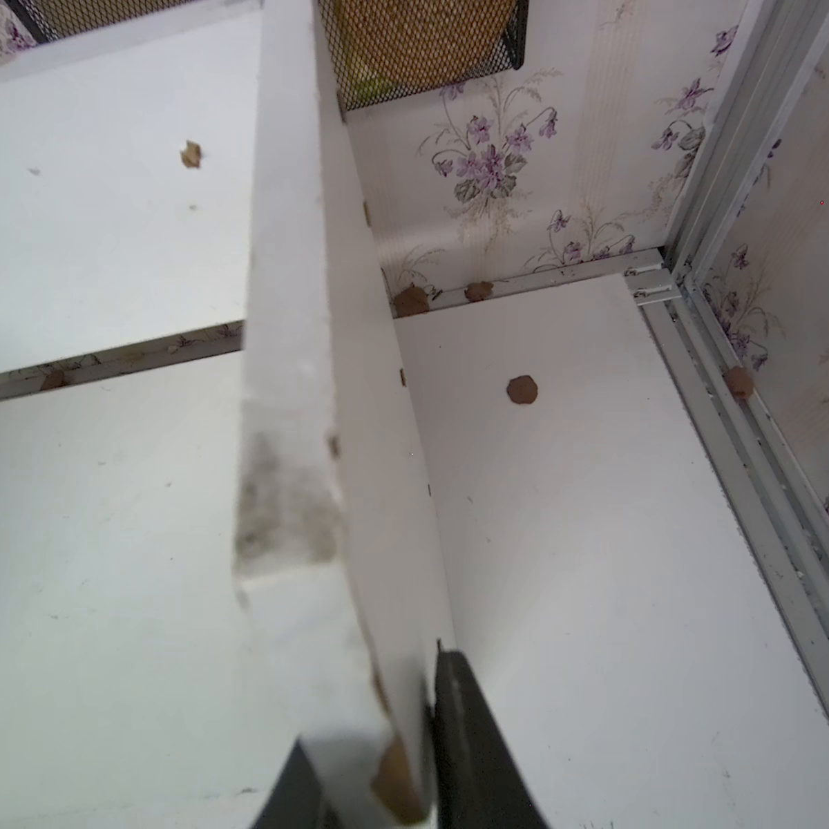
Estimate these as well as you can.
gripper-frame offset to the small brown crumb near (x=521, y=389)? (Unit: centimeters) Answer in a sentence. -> Go 12.7 cm to the right, 9.7 cm down and 35.5 cm forward.
